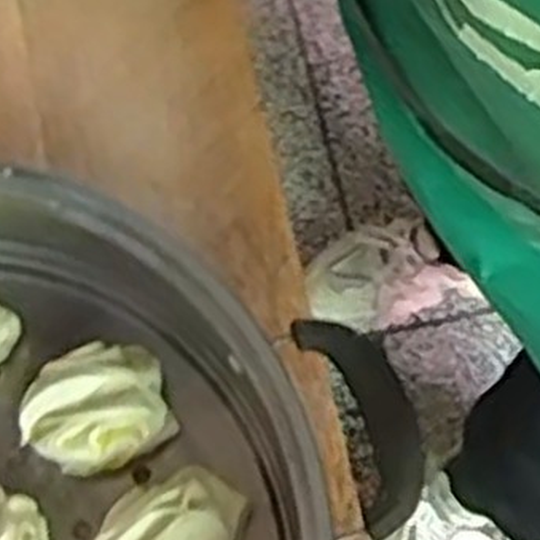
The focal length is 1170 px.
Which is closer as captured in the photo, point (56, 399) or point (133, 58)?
point (56, 399)

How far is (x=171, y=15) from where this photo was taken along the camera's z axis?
0.567 m

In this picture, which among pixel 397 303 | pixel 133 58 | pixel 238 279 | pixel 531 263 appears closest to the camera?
pixel 238 279

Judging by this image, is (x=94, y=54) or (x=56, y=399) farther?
(x=94, y=54)

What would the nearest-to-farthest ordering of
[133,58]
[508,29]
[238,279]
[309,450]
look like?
[508,29]
[309,450]
[238,279]
[133,58]

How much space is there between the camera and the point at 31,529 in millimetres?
447

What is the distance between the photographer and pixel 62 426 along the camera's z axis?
45.6cm

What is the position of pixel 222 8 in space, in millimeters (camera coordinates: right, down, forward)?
(-23, -125, 567)

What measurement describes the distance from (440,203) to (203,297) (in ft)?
0.817

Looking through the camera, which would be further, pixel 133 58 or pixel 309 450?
pixel 133 58

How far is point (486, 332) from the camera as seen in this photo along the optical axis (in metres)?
1.327

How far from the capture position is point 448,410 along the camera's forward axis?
1309 mm

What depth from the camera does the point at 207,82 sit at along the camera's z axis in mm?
555

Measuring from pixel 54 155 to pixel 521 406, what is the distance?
0.567m

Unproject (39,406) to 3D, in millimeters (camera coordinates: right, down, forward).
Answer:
(-92, 54, 461)

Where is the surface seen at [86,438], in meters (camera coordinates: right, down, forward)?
(-0.072, 0.066, 0.454)

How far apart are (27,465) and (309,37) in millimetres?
1067

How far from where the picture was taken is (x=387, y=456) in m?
0.415

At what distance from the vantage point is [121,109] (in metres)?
0.555

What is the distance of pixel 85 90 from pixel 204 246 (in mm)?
103

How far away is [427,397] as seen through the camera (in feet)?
4.305

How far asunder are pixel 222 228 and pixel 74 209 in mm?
90

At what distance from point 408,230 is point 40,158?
2.511 feet
